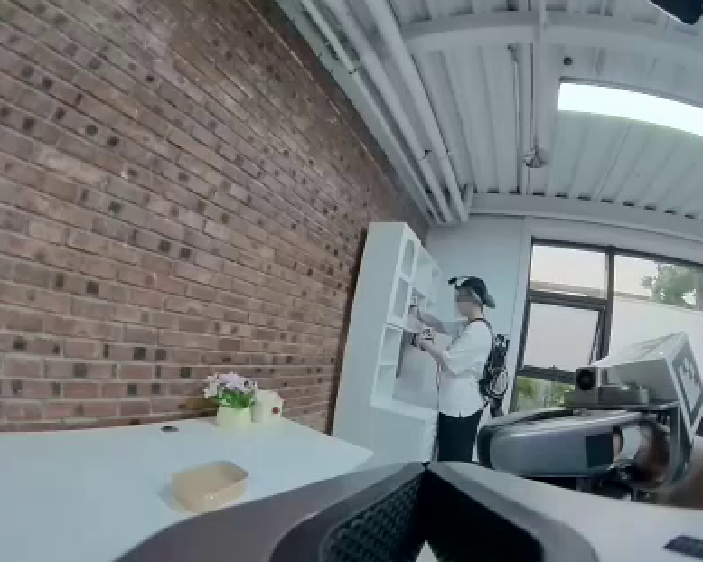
Tell me how far into the scene the surface at <281, 340> sits, measured from the camera. A rough figure will do. Use a full sentence. The picture puts the surface at <281, 340> at a depth of 1.4 m.
Guess how far the person at <463, 364> is from the lens. A rough figure will do. Use a full sentence. The camera sees the person at <463, 364> at a depth of 1.4 m.
Am I right that the small flower pot at <235, 396> is closer to the camera than the surface at <595, 127>, or not? yep
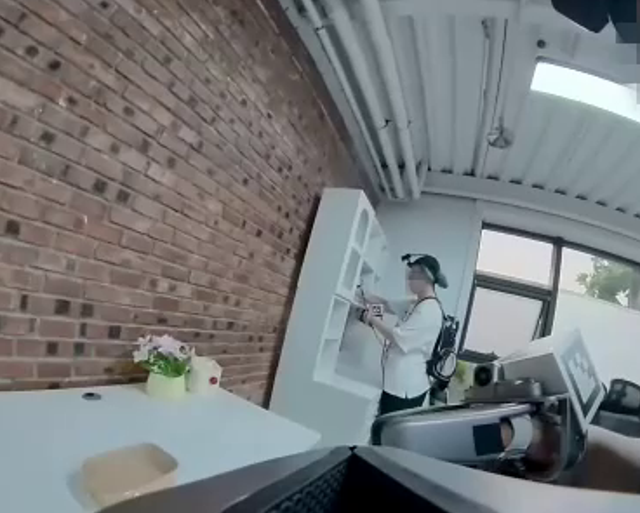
Tell me how far into the scene the small flower pot at <164, 362> sits, measured from the camera. A rough figure will do. Use a full sentence. The picture puts the small flower pot at <164, 362> at a depth of 0.7 m.
Guess how far the container at <129, 473> is from the lens. A rough figure will do. Use a full sentence. The camera sees the container at <129, 473> at a depth of 0.3 m.
Am I right that the surface at <569, 273> is closer to the camera than the surface at <247, 115>, or not? nope
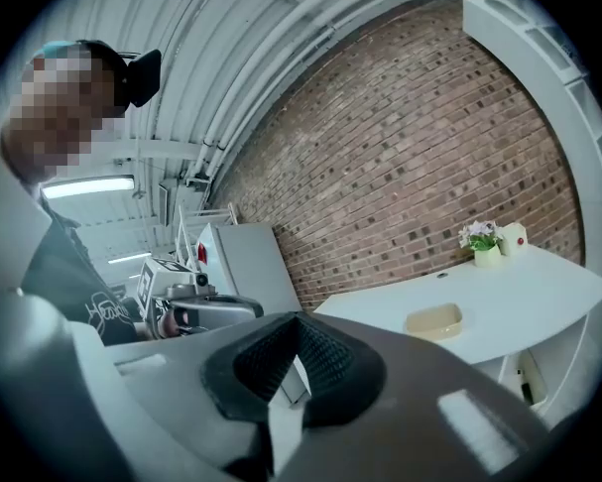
Tell me how far into the scene the surface at <366, 275> sits, measured from the camera. A rough figure will do. Use a full sentence. The picture puts the surface at <366, 275> at a depth of 0.9 m.
Guess how far the surface at <297, 319> is from the lens. A rough figure will do. Use a full sentence. The camera sees the surface at <297, 319> at a depth of 0.1 m.
Am I right that the surface at <369, 288> is closer to the camera than the surface at <218, 174>, or not? yep
